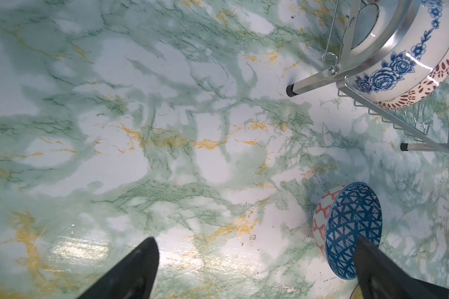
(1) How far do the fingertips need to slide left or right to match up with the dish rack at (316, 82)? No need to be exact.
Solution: 0.08 m right
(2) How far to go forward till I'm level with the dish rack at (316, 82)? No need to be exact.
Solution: roughly 0.18 m
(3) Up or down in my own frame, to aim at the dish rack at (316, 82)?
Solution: up
